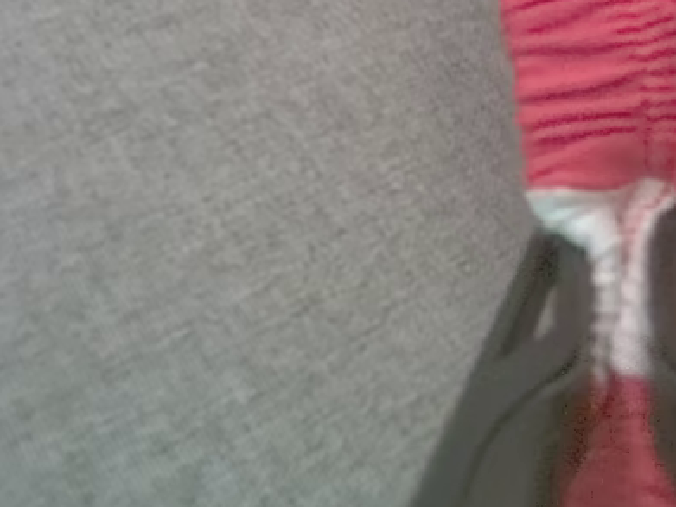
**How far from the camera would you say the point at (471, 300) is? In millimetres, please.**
Somewhere near 116 mm.

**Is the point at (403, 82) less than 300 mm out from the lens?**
yes

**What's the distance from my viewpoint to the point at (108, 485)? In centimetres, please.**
The depth is 10.7 cm.

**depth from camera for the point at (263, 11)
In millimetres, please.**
146 mm from the camera.

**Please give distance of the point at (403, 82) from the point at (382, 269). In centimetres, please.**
Straight line: 3.4 cm.

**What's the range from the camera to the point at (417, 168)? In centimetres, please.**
Looks like 12.8 cm.

